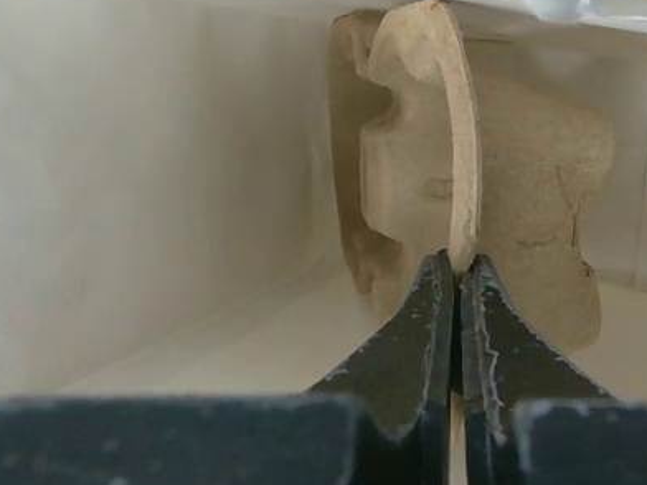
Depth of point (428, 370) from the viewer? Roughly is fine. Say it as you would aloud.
Nine centimetres.

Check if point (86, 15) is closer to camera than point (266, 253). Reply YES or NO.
YES.

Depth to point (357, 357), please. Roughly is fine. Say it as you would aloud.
Nine centimetres.

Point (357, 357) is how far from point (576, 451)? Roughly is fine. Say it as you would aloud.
Six centimetres.

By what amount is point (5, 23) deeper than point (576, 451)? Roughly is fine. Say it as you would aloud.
Fifteen centimetres.

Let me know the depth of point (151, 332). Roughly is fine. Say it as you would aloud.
Twenty-five centimetres.

